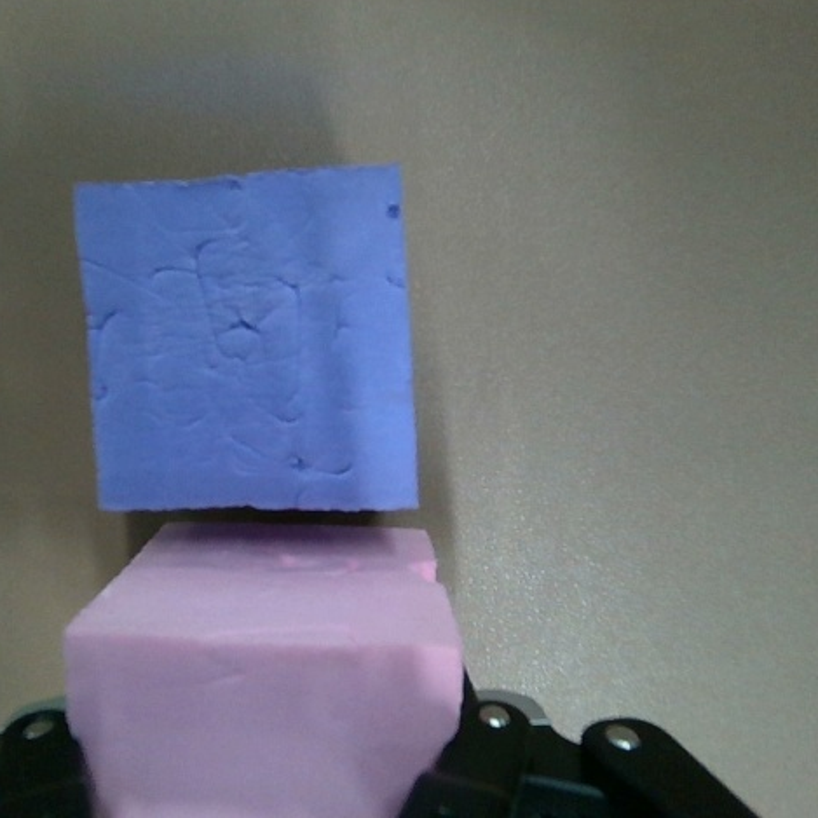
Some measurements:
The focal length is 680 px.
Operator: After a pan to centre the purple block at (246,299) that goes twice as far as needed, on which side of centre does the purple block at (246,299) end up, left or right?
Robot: right
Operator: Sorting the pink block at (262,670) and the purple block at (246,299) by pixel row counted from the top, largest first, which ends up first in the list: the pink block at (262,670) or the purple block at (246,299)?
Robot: the pink block
